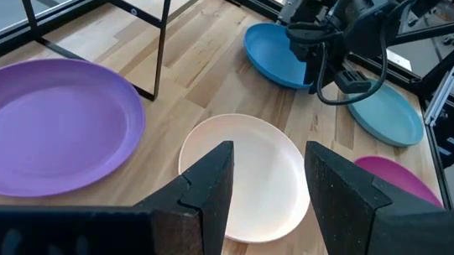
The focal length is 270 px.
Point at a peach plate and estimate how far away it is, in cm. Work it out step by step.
Location: (247, 174)
Opposite edges: (207, 119), (291, 232)
Size in the image = √((291 - 207)² + (232 - 119)²) = 141 px
True size ≈ 18.9 cm
Distance from the camera = focal length · true size / size in the image = 270 · 18.9 / 141 = 36.2 cm
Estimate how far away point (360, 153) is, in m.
0.495
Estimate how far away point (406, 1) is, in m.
0.327
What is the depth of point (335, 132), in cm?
50.9
